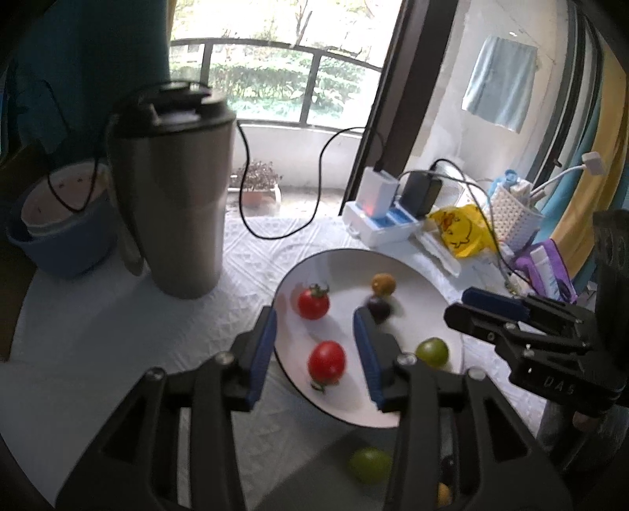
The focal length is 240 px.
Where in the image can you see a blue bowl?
(59, 236)

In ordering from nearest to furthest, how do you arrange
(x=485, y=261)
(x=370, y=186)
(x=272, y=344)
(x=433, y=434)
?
(x=433, y=434)
(x=272, y=344)
(x=370, y=186)
(x=485, y=261)

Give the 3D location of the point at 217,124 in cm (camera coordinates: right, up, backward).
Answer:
(-5.3, 7.3, -11.5)

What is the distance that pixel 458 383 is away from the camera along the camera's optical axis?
6.5cm

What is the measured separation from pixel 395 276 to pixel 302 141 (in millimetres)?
1634

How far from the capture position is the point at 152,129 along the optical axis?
3.73 inches

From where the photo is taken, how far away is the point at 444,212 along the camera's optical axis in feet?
0.998

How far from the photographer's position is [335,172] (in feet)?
6.058

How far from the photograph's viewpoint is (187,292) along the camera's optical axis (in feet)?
0.623

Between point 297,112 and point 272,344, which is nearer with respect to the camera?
point 272,344

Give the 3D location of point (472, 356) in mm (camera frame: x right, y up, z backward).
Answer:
(177, -114, -204)

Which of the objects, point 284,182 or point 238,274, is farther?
point 284,182

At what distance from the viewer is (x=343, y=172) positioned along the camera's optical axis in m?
1.860

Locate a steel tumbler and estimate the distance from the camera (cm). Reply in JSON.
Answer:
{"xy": [177, 197], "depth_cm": 12.8}

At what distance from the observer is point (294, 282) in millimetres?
207

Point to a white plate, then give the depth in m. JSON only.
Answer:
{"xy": [354, 256], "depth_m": 0.247}

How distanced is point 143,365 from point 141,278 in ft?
0.301

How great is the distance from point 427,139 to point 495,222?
1.916 meters

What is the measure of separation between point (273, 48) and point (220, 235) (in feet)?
5.589

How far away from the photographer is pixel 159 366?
143mm
